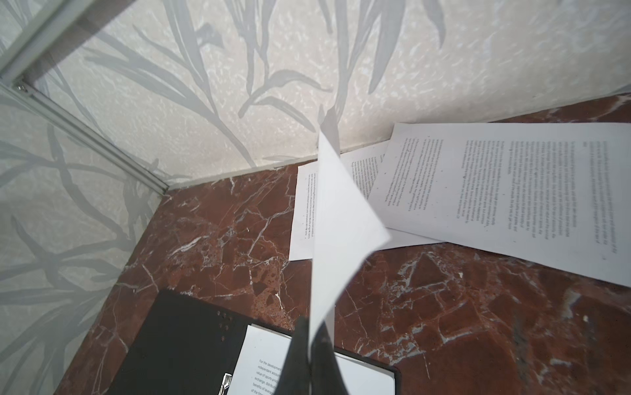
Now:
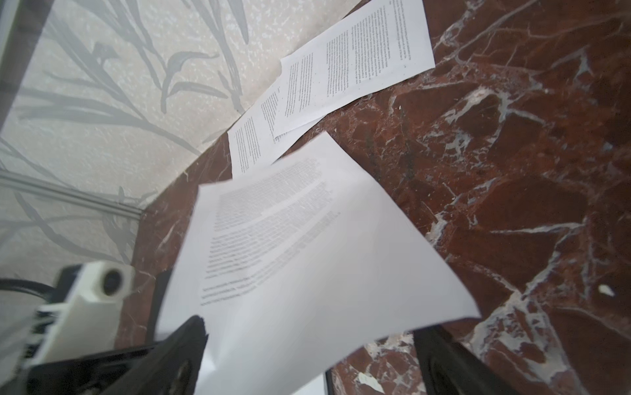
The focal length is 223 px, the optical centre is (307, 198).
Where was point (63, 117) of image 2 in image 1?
[132, 76]
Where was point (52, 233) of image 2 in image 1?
[69, 181]
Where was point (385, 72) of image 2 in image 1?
[563, 243]
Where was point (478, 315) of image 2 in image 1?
out of view
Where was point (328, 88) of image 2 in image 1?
[460, 206]
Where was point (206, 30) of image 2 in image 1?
[334, 62]
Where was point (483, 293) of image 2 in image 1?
out of view
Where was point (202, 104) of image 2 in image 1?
[284, 127]
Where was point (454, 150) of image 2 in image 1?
out of view
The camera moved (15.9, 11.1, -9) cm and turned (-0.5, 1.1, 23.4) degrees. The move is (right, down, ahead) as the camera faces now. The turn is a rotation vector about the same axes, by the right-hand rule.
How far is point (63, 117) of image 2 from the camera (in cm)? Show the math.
Match in image 1: (132, 76)
Lens distortion: small, but non-square pixels can throw off triangulation
Depth ≈ 53.7 cm
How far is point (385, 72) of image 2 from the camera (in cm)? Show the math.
Match in image 1: (563, 243)
Lens distortion: small, but non-square pixels can throw off triangulation
Depth ≈ 34.6 cm
